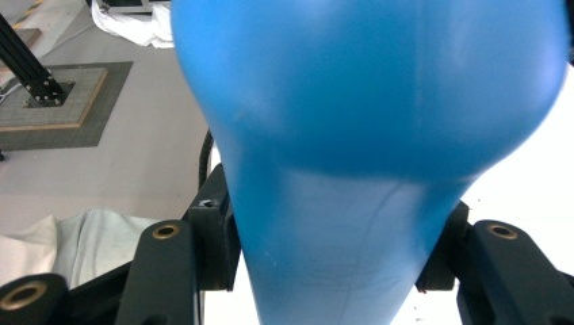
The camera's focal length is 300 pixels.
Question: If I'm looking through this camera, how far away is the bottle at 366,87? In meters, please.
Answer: 0.038 meters.

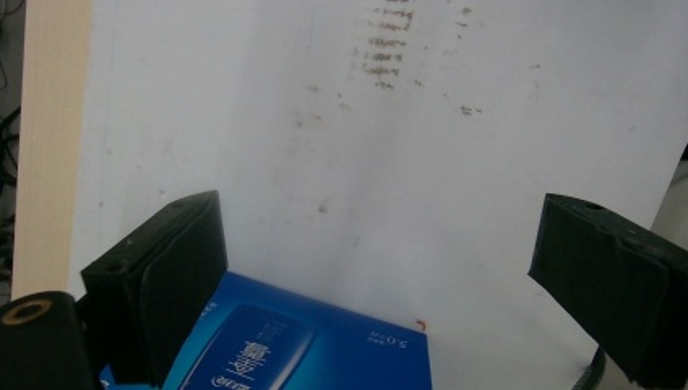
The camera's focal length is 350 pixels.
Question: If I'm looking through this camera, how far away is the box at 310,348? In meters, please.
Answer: 0.251 meters.

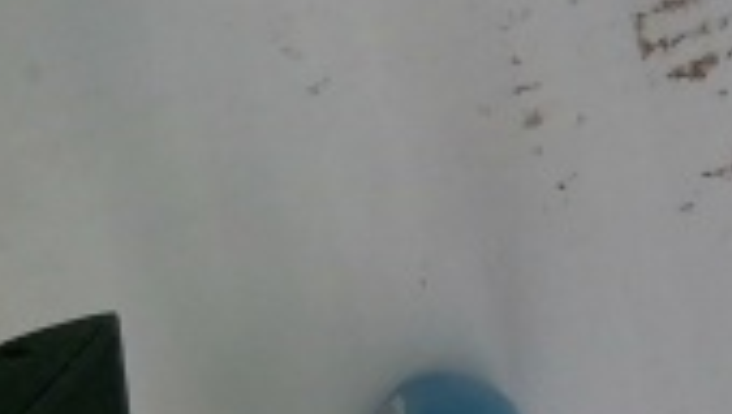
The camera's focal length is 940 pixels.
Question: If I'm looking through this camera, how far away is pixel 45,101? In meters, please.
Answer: 0.303 meters.

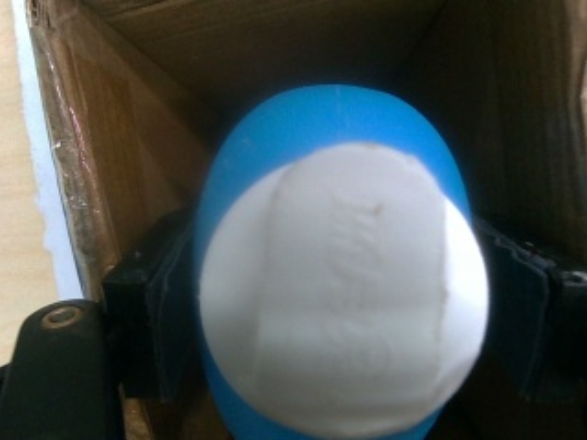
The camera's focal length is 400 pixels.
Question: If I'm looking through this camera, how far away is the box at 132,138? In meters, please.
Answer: 0.097 meters.

